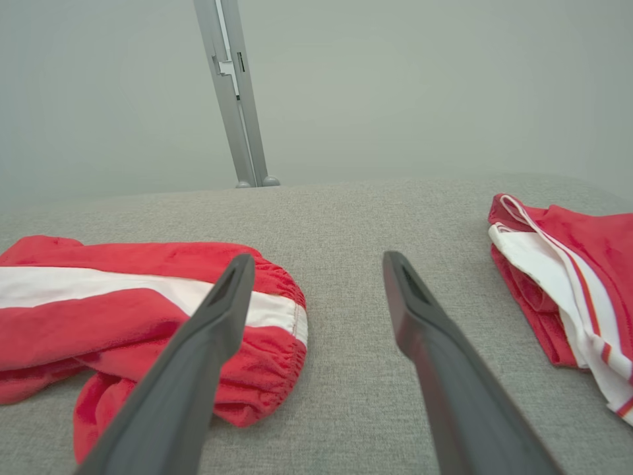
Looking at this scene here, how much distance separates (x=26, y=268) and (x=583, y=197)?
527 millimetres

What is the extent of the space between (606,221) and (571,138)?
0.572 m

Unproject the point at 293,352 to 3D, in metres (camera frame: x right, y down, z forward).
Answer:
(-0.013, 0.063, 0.179)

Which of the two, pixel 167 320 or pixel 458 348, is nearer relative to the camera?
pixel 458 348

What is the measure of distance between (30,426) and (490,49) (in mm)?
803

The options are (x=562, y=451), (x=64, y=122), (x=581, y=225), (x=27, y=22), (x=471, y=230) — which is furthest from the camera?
(x=64, y=122)

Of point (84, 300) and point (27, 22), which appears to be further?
point (27, 22)

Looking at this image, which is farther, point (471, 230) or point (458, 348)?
point (471, 230)

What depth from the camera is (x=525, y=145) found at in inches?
27.83

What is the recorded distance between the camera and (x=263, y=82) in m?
0.658

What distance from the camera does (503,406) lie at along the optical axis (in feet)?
0.204

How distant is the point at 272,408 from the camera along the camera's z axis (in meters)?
0.164

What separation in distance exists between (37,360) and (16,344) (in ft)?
0.068

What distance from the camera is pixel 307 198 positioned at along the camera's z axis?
0.394 meters

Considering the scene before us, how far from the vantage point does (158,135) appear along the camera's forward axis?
0.713 meters

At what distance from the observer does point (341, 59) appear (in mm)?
628

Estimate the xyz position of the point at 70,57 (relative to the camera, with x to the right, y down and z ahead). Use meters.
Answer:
(-0.499, -0.366, 0.624)

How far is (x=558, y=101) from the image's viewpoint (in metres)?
0.653

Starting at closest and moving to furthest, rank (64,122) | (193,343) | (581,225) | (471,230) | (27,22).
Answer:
(193,343), (581,225), (471,230), (27,22), (64,122)

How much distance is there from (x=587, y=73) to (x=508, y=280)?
0.637 metres

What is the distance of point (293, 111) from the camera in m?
0.691

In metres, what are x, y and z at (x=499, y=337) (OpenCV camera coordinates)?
(0.117, 0.064, 0.210)

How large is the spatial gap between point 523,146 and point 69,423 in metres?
0.851
